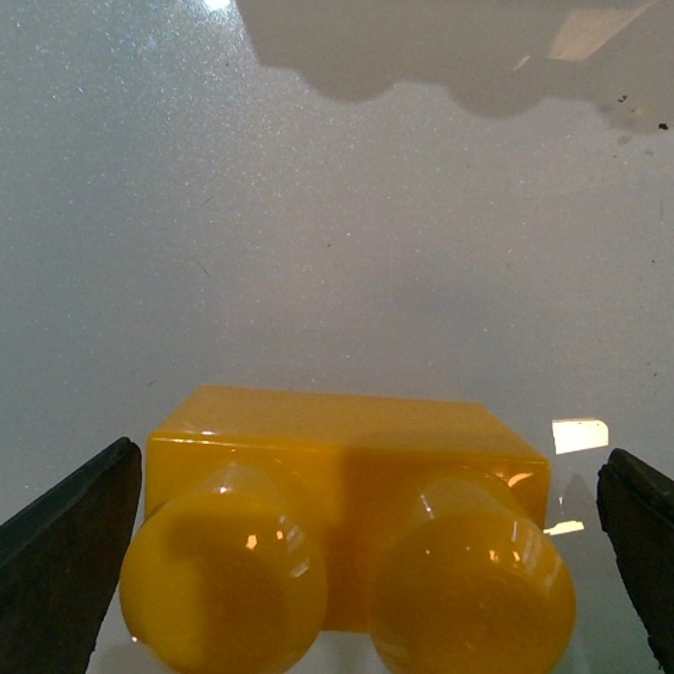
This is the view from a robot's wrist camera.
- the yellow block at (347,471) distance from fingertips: 0.8 inches.
